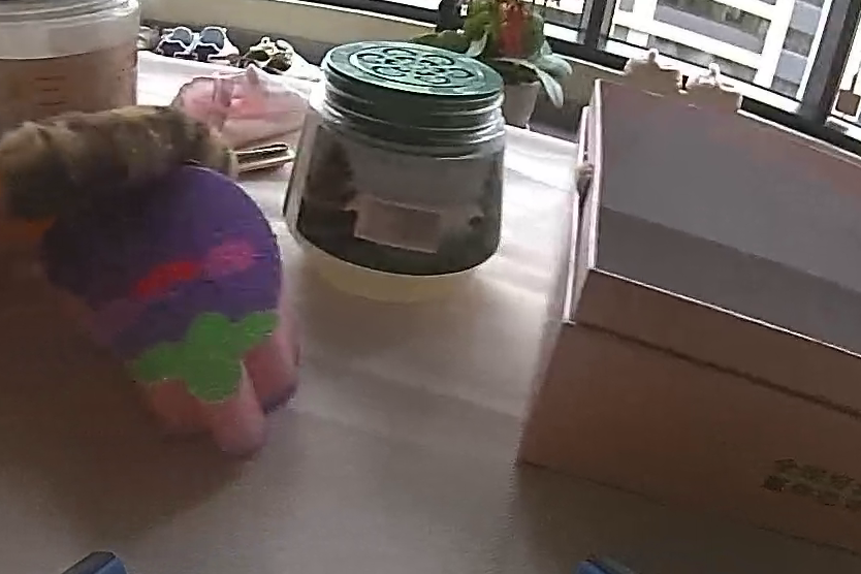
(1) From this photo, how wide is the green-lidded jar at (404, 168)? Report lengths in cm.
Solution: About 7.5cm.
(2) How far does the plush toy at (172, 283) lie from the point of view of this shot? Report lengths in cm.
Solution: About 22.1cm.
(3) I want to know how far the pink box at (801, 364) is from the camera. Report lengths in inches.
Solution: About 6.9in.
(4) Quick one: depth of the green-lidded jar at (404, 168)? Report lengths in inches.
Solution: About 9.9in.
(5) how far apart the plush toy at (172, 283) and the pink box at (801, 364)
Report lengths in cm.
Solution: About 17.7cm.
